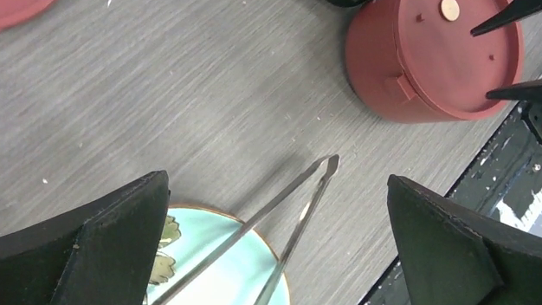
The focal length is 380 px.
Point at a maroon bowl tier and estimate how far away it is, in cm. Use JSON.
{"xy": [424, 69], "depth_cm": 31.1}
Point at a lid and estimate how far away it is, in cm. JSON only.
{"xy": [457, 65], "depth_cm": 32.7}
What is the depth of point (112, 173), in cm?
30.2
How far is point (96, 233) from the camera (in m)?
0.092
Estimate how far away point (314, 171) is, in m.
0.370
